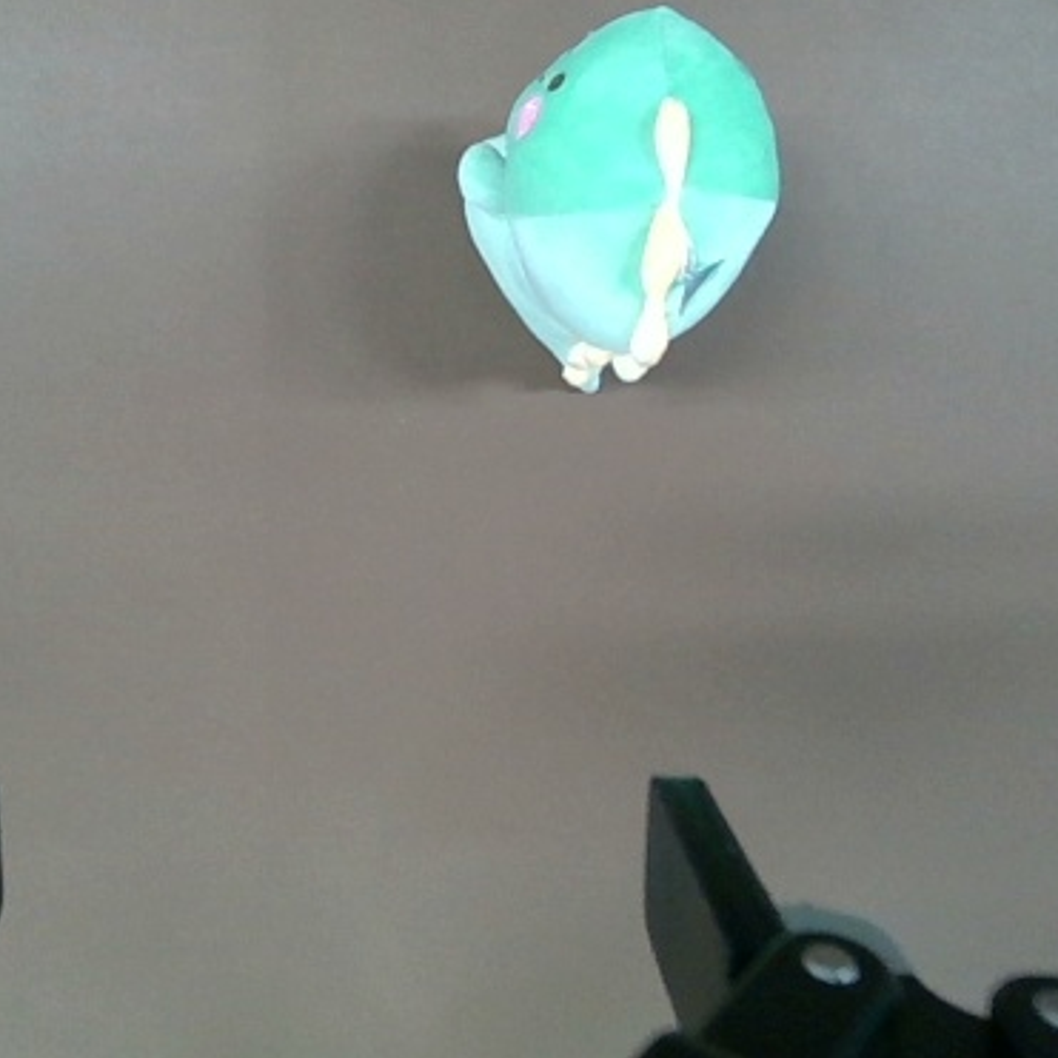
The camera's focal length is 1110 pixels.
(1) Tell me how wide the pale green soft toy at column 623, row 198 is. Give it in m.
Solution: 0.107 meters
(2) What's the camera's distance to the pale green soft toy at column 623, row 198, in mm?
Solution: 395 millimeters
